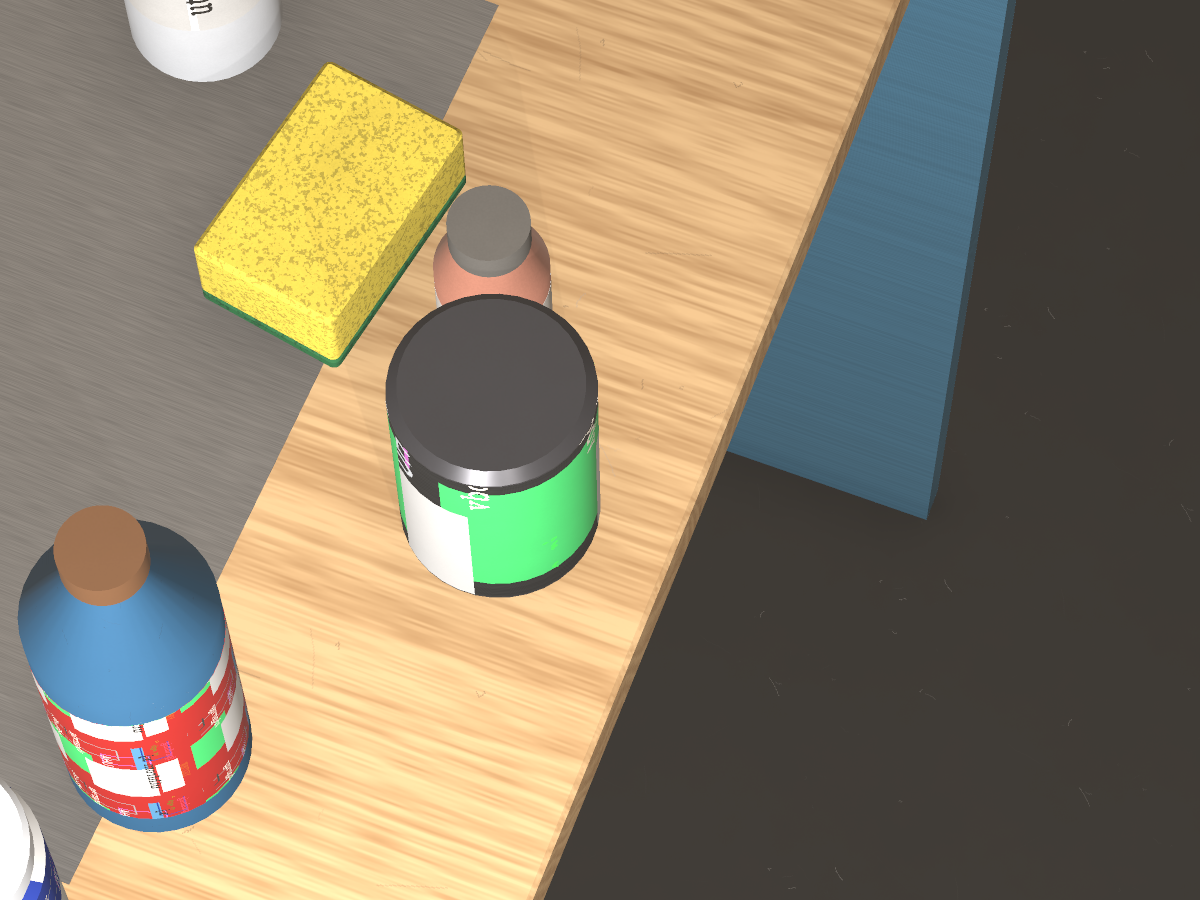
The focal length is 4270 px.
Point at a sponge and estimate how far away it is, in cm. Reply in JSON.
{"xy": [331, 214], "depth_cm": 158.5}
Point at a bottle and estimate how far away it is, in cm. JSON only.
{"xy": [136, 670], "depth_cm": 140.5}
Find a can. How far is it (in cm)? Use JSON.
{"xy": [495, 444], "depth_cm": 147.0}
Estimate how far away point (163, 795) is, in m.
1.495
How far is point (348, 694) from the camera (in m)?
1.551
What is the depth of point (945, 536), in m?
2.520
